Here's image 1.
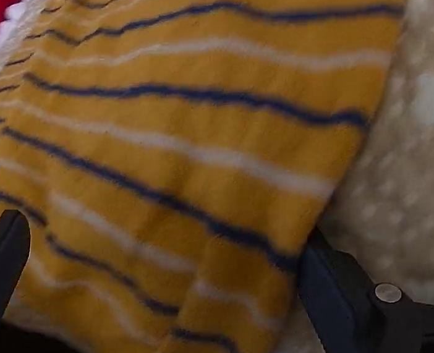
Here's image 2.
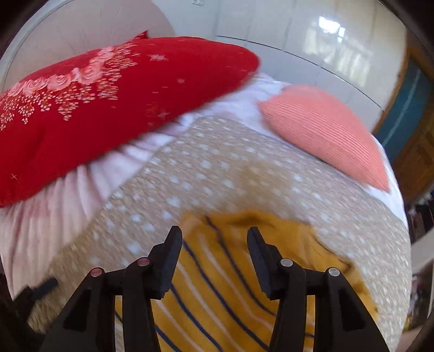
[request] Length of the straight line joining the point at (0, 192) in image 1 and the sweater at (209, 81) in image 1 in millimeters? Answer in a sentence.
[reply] The straight-line distance between the point at (0, 192) in image 1 and the sweater at (209, 81) in image 1 is 158 millimeters.
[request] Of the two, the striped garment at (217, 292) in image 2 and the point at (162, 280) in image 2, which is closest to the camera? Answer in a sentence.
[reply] Comparing the striped garment at (217, 292) in image 2 with the point at (162, 280) in image 2, the nearer to the camera is the point at (162, 280) in image 2.
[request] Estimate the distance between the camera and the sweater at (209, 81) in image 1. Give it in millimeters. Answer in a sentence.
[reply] The distance between the lens and the sweater at (209, 81) in image 1 is 147 millimeters.
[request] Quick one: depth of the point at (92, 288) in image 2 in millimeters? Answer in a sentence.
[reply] From where the picture was taken, the point at (92, 288) in image 2 is about 49 millimeters away.
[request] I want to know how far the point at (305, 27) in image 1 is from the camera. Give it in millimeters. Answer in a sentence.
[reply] The distance between the lens and the point at (305, 27) in image 1 is 139 millimeters.
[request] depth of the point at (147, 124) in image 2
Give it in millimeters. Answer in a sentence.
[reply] The photo places the point at (147, 124) in image 2 at a depth of 260 millimeters.
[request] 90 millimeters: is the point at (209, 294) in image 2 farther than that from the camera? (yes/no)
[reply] Yes.
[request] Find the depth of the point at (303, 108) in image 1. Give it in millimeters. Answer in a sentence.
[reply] The distance between the lens and the point at (303, 108) in image 1 is 127 millimeters.
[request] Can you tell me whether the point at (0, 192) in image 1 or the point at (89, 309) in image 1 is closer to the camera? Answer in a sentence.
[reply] Between the point at (0, 192) in image 1 and the point at (89, 309) in image 1, the one closer to the camera is the point at (89, 309) in image 1.
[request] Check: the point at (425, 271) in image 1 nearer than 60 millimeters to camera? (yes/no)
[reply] No.
